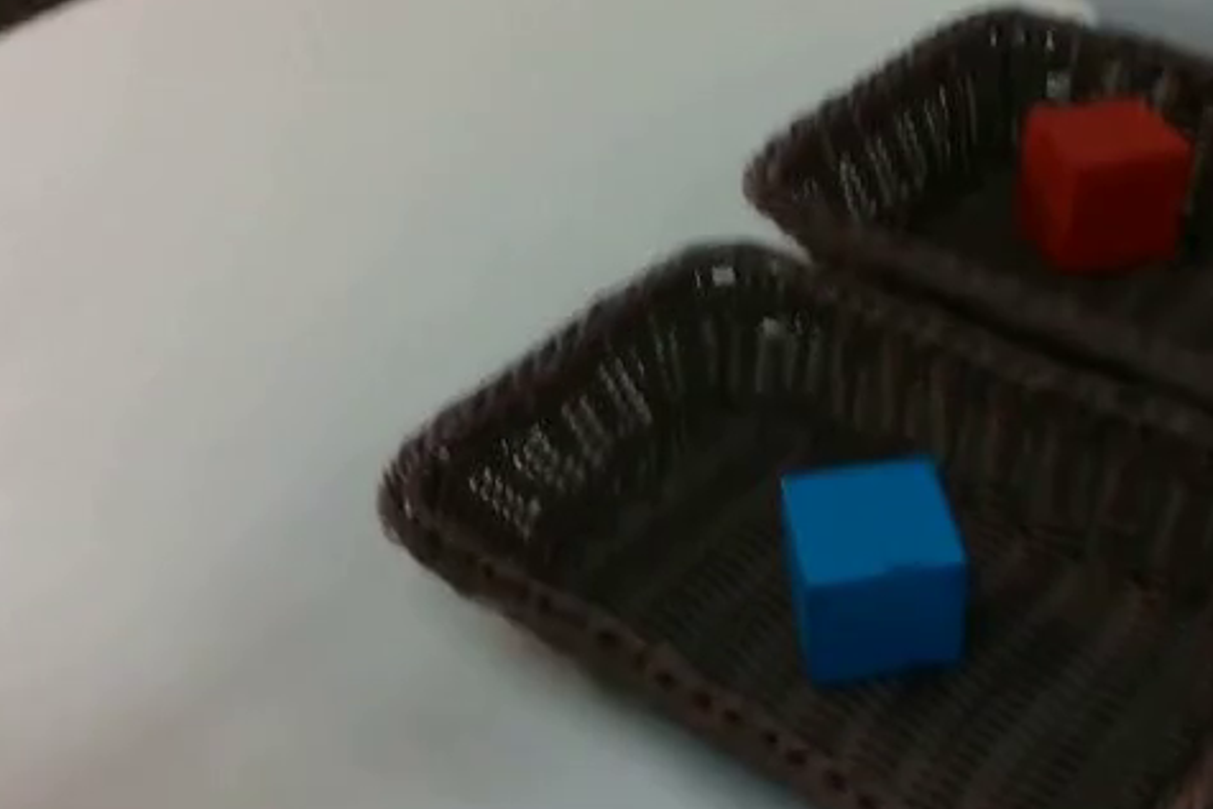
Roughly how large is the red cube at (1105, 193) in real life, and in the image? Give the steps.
Physical size ≈ 6.6 cm
Endpoints: (1105, 100), (1105, 269)
Size in pixels = 269 − 100 = 169 px
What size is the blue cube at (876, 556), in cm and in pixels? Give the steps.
Physical size ≈ 6.7 cm
Endpoints: (863, 464), (893, 671)
Size in pixels = √((893 − 863)² + (671 − 464)²) = 209 px
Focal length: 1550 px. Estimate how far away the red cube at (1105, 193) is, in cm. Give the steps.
Depth = focal length × physical size / size in pixels = 1550 × 6.6 / 169 = 60.5 cm
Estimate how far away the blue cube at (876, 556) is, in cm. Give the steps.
Depth = focal length × physical size / size in pixels = 1550 × 6.7 / 209 = 49.7 cm
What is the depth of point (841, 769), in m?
0.42
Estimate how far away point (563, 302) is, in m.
0.68
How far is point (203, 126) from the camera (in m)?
0.80
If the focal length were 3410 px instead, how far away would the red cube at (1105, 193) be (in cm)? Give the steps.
Depth = focal length × physical size / size in pixels = 3410 × 6.6 / 169 = 133.2 cm
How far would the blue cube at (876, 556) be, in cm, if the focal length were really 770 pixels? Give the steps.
Depth = focal length × physical size / size in pixels = 770 × 6.7 / 209 = 24.7 cm
